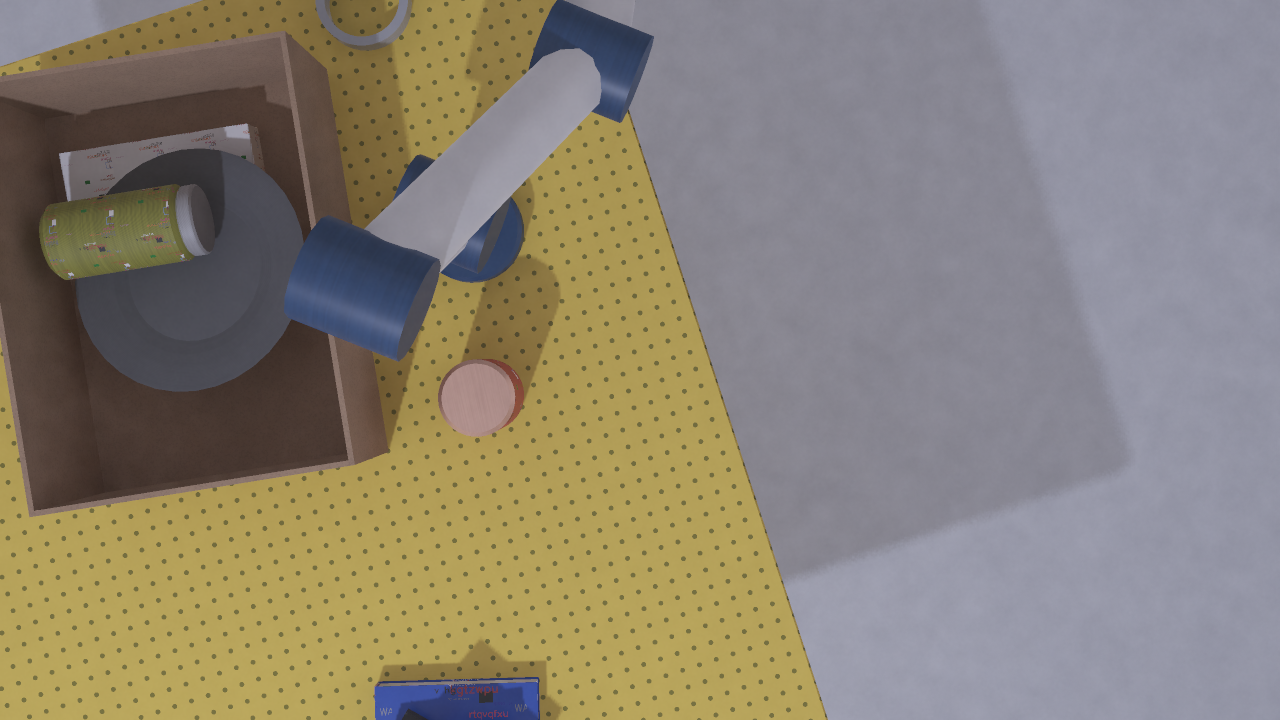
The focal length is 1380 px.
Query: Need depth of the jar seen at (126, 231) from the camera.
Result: The jar seen at (126, 231) appears at a camera distance of 130 cm.
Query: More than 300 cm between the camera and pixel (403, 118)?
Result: No.
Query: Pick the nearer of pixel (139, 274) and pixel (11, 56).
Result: Between pixel (11, 56) and pixel (139, 274), the nearer to the camera turns out to be pixel (139, 274).
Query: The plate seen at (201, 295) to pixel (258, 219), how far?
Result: In the real scene, the plate seen at (201, 295) and pixel (258, 219) are separated by 9 cm, point to point.
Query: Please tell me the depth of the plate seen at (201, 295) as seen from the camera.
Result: From the lens, the plate seen at (201, 295) is about 137 cm away.
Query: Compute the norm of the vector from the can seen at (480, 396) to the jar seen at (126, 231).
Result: The real-world distance between the can seen at (480, 396) and the jar seen at (126, 231) is approximately 37 cm.
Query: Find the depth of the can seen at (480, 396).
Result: Along the camera's viewing axis, the can seen at (480, 396) is 132 cm out.
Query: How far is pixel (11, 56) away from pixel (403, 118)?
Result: A string stretched from pixel (11, 56) to pixel (403, 118) would measure 129 cm.
